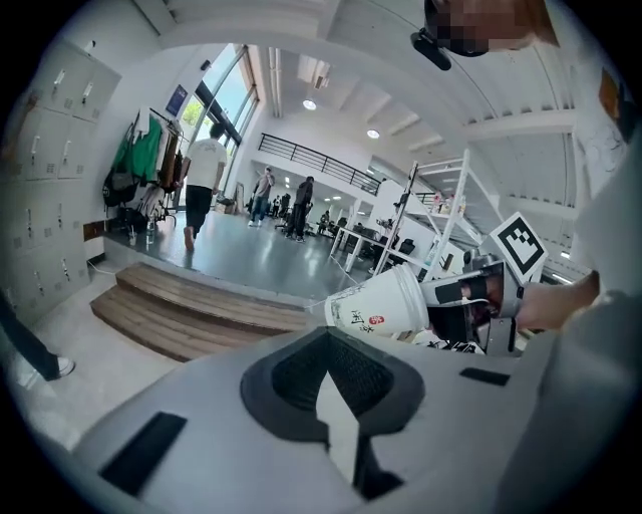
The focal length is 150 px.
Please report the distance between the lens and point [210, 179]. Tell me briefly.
It's roughly 1.47 meters from the lens.
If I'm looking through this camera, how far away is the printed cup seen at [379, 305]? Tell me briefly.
It's 0.14 meters away.
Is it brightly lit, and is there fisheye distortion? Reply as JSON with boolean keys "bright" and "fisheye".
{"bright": true, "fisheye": true}
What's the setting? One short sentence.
It's a large indoor space with lockers, wooden steps and people in the background.
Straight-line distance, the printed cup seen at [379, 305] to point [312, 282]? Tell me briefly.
My estimate is 1.82 meters.
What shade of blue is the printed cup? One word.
White
